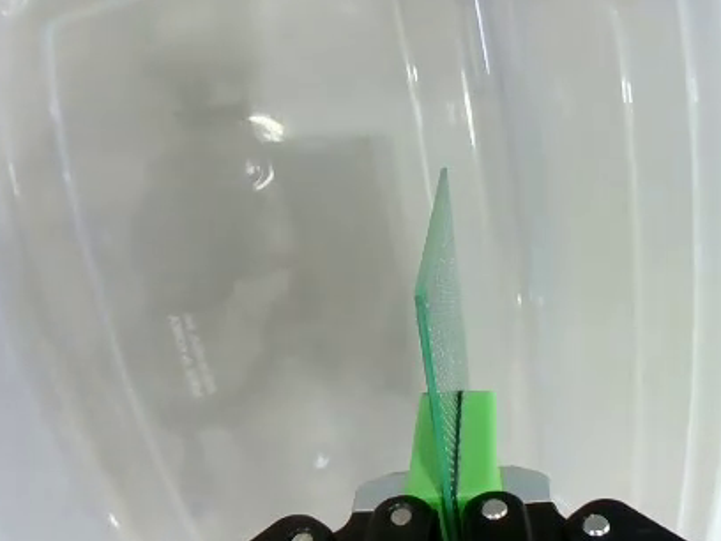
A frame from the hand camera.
- pixel <112, 126> depth (from camera): 18.8 centimetres
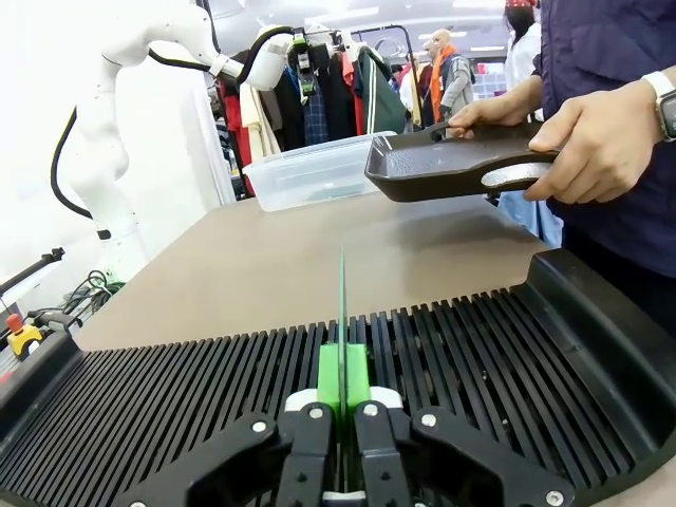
- the desk @ <263, 264> depth (from camera): 50.6 centimetres
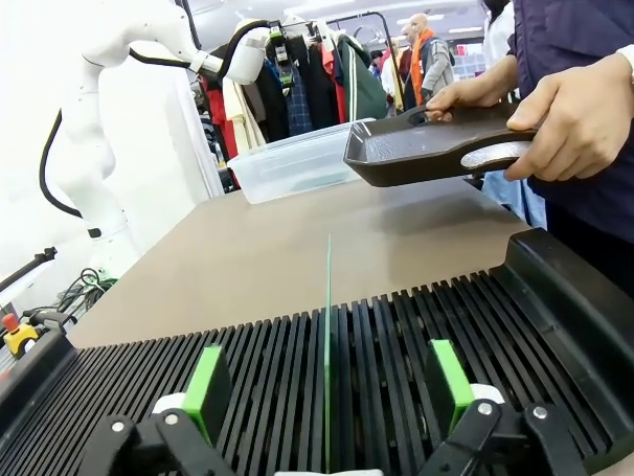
- pixel <401, 16> depth (from camera): 655.8 centimetres
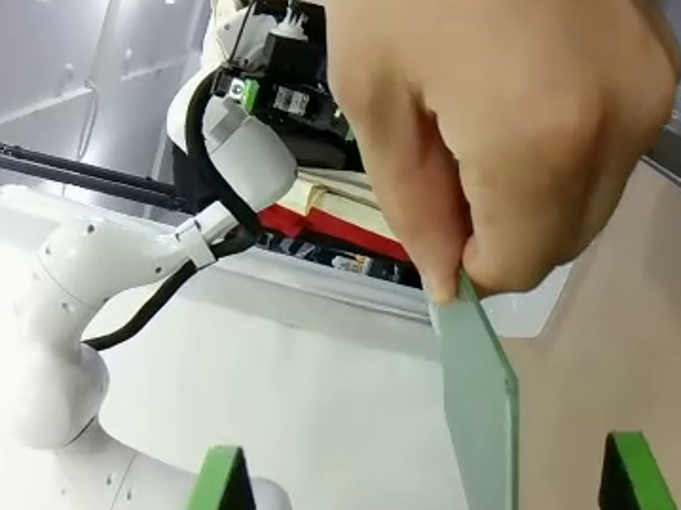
- pixel <38, 67> depth (from camera): 323.0 centimetres
